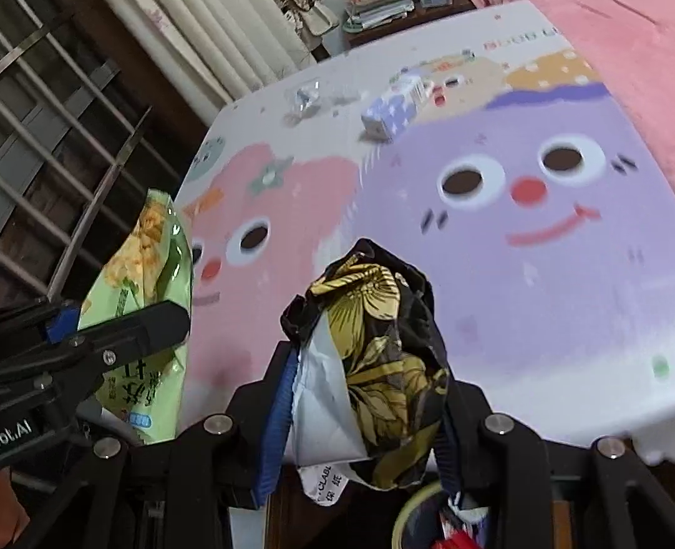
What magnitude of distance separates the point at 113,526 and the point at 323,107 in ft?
2.00

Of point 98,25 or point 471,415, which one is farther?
point 98,25

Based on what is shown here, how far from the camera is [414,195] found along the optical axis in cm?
39.1

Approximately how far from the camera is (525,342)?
0.27 meters

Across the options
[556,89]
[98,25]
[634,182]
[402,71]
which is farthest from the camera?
[98,25]

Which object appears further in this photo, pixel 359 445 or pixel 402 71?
pixel 402 71

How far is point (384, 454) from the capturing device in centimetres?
8.9

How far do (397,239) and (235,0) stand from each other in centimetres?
99.6

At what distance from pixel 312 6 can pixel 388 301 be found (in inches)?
56.30

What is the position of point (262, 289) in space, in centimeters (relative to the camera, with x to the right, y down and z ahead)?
(-8.3, 1.7, 42.3)

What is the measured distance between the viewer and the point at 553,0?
2.357ft

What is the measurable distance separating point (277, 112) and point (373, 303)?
632 millimetres

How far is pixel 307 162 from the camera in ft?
1.67

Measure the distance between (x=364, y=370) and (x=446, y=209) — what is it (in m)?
0.30

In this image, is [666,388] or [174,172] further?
[174,172]

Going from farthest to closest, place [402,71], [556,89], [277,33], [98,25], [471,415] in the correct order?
[277,33] → [98,25] → [402,71] → [556,89] → [471,415]

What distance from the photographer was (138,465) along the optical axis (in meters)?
0.07

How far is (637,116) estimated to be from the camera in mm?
437

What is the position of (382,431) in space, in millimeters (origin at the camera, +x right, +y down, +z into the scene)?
(10, 39, 88)

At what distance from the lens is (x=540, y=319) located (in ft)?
0.90

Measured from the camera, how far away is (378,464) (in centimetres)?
9.1

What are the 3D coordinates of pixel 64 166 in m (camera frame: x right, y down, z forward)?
(-0.670, -0.247, 0.732)

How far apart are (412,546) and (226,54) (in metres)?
1.23
